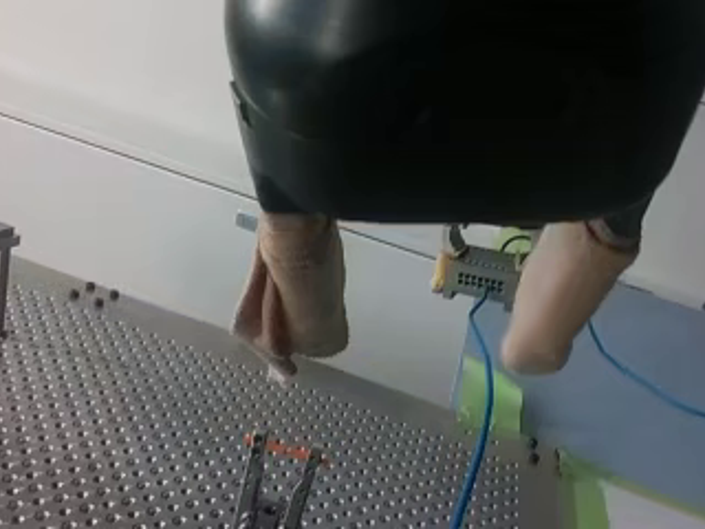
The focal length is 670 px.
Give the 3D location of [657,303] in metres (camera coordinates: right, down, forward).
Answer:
(0.523, 0.066, 1.118)

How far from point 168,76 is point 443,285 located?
1.17 metres

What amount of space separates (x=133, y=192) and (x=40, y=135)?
0.622 ft

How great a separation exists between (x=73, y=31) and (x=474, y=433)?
1.20m

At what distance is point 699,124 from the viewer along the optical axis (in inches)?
46.94

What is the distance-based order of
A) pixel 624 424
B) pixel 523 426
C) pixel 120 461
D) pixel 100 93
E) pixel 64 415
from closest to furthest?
pixel 120 461 < pixel 64 415 < pixel 523 426 < pixel 624 424 < pixel 100 93

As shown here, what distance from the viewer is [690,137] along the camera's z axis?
47.29 inches

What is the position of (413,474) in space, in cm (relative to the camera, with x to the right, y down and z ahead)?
(5.6, 19.6, 61.4)

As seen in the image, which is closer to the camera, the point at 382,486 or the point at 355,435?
the point at 382,486

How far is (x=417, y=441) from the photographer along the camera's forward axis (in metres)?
0.67

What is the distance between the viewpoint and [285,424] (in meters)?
0.64

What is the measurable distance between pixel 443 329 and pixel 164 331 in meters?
0.57

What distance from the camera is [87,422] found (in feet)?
1.86

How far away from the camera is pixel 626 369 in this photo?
3.010ft

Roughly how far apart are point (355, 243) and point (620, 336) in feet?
1.51

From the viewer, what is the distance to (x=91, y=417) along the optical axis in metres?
0.57

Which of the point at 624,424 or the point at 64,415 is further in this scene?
the point at 624,424

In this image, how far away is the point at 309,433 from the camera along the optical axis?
2.091 ft

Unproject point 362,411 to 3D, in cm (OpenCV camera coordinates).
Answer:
(1.0, 15.3, 69.4)

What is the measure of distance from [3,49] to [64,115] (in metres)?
0.18

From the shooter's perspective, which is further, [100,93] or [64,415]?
[100,93]

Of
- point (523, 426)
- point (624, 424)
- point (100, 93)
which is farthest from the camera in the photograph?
point (100, 93)

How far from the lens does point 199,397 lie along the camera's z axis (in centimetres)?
63.9
